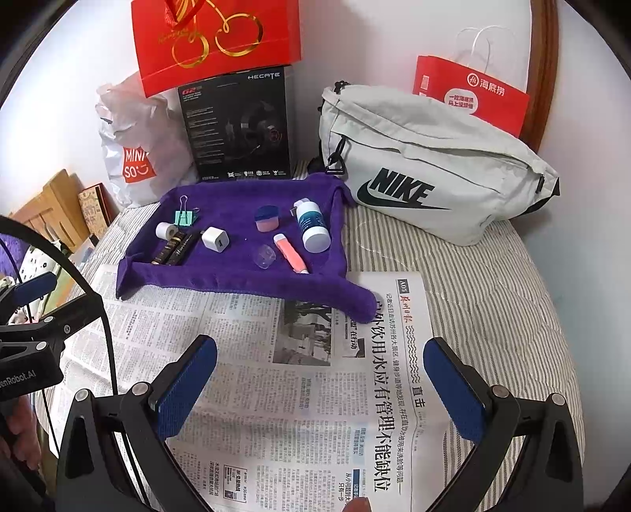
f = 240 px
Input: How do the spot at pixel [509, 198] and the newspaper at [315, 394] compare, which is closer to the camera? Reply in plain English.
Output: Of the spot at pixel [509, 198] and the newspaper at [315, 394], the shallower in depth is the newspaper at [315, 394].
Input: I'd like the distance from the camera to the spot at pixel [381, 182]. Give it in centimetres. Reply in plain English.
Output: The distance from the camera to the spot at pixel [381, 182] is 33.6cm.
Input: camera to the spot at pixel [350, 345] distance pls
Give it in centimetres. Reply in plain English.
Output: Relative to the camera, the spot at pixel [350, 345] sits at a depth of 24.9cm.
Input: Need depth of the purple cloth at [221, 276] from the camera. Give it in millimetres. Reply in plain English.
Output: The purple cloth at [221, 276] appears at a camera distance of 267mm.
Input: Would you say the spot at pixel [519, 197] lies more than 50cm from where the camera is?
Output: nope
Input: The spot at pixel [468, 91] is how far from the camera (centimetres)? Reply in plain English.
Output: Relative to the camera, the spot at pixel [468, 91] sits at a depth of 28.2cm.
